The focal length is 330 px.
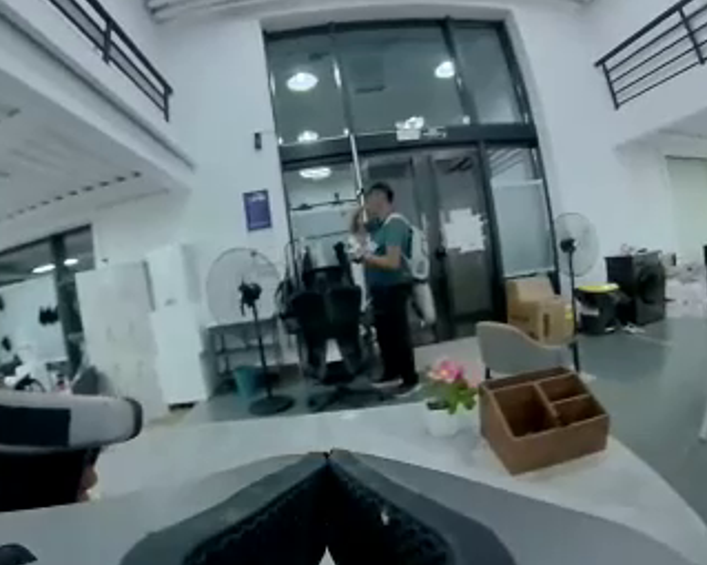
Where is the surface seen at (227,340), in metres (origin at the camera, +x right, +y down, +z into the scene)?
(-1.431, 0.655, 3.611)

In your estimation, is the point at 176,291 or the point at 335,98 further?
the point at 335,98

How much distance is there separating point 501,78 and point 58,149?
554.1cm

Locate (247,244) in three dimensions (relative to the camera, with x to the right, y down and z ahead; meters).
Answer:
(-1.197, -0.432, 3.659)

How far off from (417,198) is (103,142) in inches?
134.17

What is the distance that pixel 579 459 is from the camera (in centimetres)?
49.3

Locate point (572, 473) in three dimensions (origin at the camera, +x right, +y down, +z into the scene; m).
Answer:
(0.374, 0.316, 0.466)

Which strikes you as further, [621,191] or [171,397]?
[621,191]

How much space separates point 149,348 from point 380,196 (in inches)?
110.68

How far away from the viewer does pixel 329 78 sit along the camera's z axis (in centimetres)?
408.4

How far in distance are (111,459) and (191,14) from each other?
496.7cm

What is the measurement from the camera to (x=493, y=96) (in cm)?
432.1

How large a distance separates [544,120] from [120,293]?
5.663 m

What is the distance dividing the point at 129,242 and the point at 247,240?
148.3cm

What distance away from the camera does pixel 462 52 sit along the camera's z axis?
4.261 m

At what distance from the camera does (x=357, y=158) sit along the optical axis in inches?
157.64

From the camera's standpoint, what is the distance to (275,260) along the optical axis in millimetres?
3689

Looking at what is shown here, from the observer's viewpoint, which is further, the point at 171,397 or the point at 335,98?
the point at 335,98

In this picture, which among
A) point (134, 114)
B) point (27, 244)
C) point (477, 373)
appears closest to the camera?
point (134, 114)

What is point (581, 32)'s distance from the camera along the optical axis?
399.0cm

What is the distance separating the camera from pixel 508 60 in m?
4.298

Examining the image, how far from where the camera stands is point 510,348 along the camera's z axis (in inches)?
58.81

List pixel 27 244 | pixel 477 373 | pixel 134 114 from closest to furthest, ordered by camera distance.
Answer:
pixel 134 114
pixel 477 373
pixel 27 244
